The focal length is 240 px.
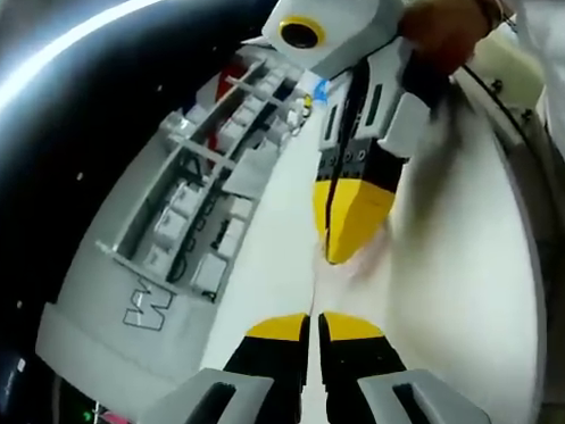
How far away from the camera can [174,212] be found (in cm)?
221.6

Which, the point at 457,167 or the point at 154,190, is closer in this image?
the point at 457,167

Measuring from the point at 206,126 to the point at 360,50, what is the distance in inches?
129.60

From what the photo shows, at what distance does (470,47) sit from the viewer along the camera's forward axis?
0.329 feet

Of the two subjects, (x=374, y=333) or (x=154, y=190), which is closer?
(x=374, y=333)

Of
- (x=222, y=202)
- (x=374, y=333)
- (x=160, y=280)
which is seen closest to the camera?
(x=374, y=333)

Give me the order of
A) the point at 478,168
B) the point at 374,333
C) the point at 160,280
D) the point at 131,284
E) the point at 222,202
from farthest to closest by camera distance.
the point at 222,202 > the point at 131,284 > the point at 160,280 > the point at 478,168 > the point at 374,333

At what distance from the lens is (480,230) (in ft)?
0.30

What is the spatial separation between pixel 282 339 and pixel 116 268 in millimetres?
3180

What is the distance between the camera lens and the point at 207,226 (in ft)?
9.55

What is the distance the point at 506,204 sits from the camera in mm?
78

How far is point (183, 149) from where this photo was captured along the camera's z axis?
8.845 ft

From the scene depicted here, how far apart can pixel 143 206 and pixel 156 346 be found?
1.62 m

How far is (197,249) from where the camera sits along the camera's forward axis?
276.7cm

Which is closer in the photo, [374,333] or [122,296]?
[374,333]

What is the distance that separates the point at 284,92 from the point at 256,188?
3146 millimetres

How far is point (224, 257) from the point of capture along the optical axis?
2493 millimetres

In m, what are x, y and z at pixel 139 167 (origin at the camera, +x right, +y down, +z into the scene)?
(-2.056, -0.611, 2.962)

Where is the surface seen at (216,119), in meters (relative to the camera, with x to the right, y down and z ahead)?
(-0.995, -1.332, 3.277)

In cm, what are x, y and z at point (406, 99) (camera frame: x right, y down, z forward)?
(5.9, -5.6, 9.8)

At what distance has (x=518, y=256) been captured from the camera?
0.207 ft

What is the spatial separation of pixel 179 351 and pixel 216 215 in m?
1.78

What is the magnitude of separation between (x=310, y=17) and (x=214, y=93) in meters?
4.34
